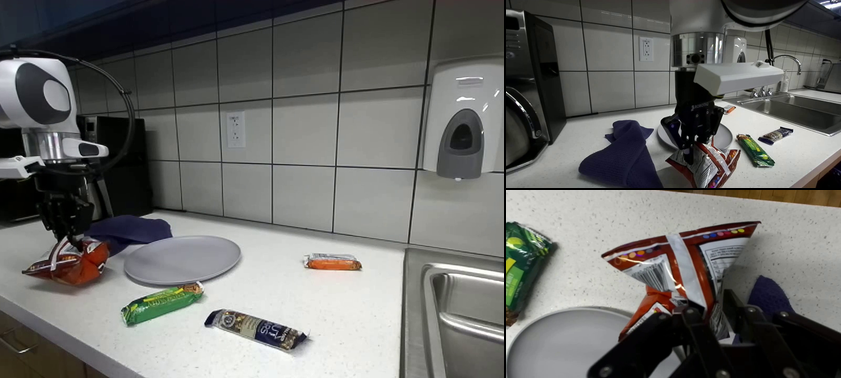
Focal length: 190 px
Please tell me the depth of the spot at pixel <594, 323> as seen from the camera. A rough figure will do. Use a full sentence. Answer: From the lens, the spot at pixel <594, 323> is about 26 cm away.
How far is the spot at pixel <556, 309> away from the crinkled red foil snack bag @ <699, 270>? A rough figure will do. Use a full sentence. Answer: The Euclidean distance from the spot at pixel <556, 309> to the crinkled red foil snack bag @ <699, 270> measures 22 cm.
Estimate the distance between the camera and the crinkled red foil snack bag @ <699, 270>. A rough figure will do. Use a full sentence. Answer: In this image, the depth of the crinkled red foil snack bag @ <699, 270> is roughly 14 cm.
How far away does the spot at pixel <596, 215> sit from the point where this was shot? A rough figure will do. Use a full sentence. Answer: Along the camera's viewing axis, the spot at pixel <596, 215> is 22 cm out.
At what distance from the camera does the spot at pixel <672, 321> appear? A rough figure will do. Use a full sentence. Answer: The spot at pixel <672, 321> appears at a camera distance of 12 cm.
